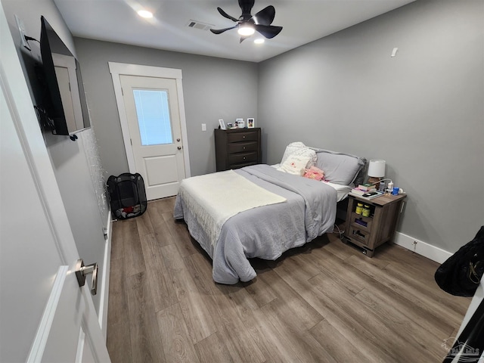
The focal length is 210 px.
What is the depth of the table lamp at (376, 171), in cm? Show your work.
Edge pixels: (375, 159), (375, 183)
True span ≈ 26.7 cm
Apparent span = 183 − 159 = 24 px
Depth = focal length × true span ÷ apparent span = 210 × 26.7 ÷ 24 = 233.6 cm
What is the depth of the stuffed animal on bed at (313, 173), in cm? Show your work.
Edge pixels: (303, 174), (324, 180)
True span ≈ 30.1 cm
Apparent span = √((324 − 303)² + (180 − 174)²) = 22 px
Depth = focal length × true span ÷ apparent span = 210 × 30.1 ÷ 22 = 287.3 cm
